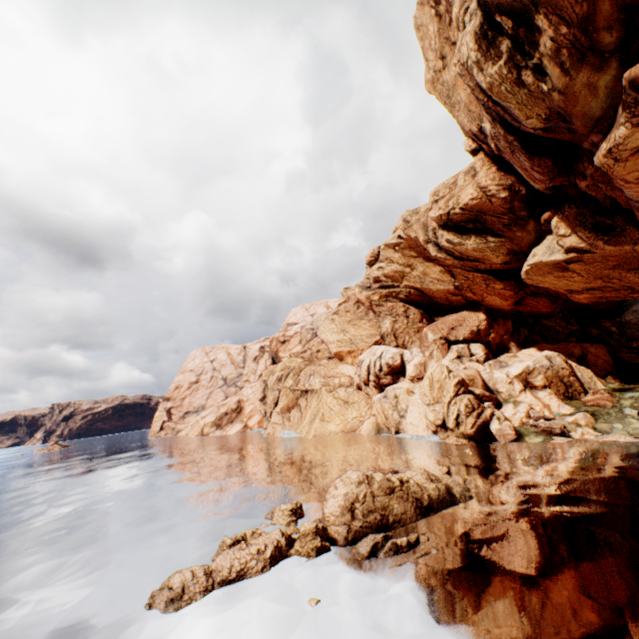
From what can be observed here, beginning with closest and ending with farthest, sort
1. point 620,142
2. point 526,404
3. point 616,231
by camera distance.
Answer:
point 620,142
point 616,231
point 526,404

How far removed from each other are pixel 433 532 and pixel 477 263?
1301 inches

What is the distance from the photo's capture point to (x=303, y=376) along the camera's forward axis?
6638cm

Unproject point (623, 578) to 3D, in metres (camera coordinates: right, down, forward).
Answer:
(9.94, 8.47, 10.45)

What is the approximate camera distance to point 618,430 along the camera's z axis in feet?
95.6

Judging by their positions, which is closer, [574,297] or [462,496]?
[462,496]

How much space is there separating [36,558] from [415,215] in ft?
170

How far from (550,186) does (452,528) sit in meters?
29.4

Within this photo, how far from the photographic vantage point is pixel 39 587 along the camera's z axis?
14500 mm

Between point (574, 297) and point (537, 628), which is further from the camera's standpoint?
point (574, 297)

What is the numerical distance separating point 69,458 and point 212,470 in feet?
159

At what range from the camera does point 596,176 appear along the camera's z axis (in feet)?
78.0

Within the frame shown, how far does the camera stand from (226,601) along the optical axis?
11.8m

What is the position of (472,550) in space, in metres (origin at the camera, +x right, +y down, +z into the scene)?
(6.31, 9.52, 13.16)

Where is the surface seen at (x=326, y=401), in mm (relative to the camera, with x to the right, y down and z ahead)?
(1341, 14752, 57219)

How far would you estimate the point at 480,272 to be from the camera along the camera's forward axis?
135ft

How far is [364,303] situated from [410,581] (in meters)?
53.0

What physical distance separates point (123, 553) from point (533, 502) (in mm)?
21958

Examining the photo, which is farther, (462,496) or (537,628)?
(462,496)

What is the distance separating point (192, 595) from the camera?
12148 mm

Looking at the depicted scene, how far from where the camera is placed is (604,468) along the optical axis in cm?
2073

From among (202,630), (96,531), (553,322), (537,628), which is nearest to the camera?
(537,628)

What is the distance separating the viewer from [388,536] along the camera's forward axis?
14.0 metres
